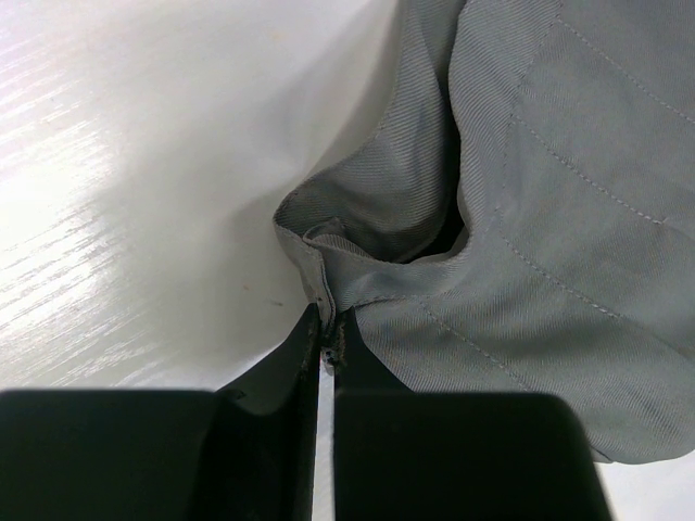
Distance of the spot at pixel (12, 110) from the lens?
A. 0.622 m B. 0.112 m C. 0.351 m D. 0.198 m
B
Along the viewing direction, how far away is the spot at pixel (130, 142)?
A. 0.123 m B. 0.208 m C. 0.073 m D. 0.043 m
A
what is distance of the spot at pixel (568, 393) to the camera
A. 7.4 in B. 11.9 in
A
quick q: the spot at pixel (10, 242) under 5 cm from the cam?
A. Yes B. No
B
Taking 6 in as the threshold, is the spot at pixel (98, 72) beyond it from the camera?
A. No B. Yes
A
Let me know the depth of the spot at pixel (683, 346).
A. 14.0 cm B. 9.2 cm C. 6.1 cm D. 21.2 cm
D
